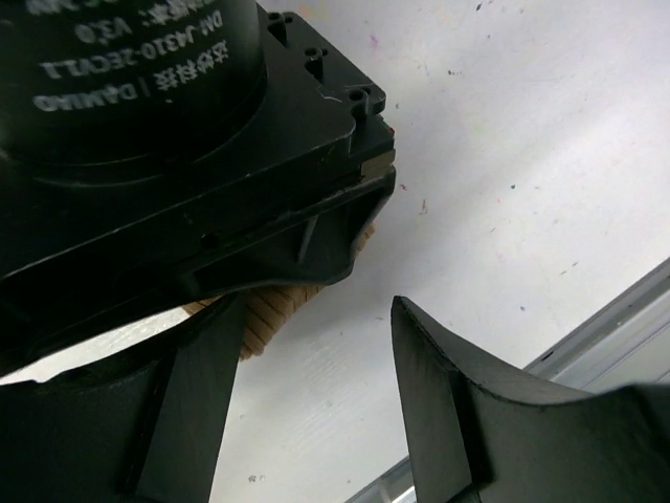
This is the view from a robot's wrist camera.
From the look of it, the surface at column 292, row 140 is 7.8 centimetres from the camera.
In this image, the depth of the surface at column 627, row 333 is roughly 23.1 centimetres.
The distance of the surface at column 342, row 182 from the surface at column 292, row 140 is about 1.9 centimetres.
